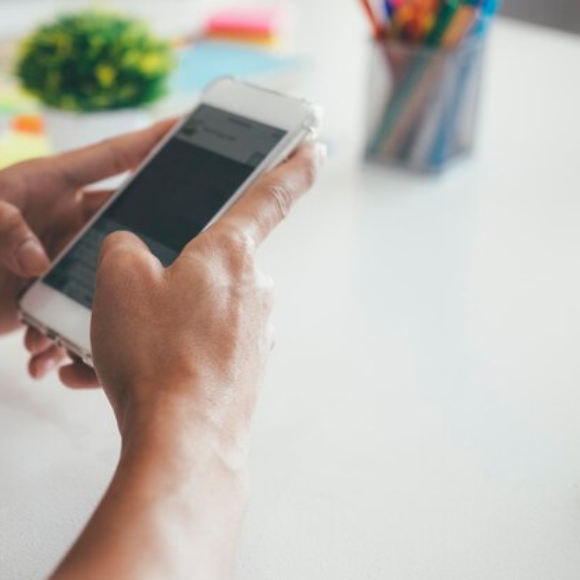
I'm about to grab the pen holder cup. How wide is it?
7.1 cm
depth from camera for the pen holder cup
84.9 cm
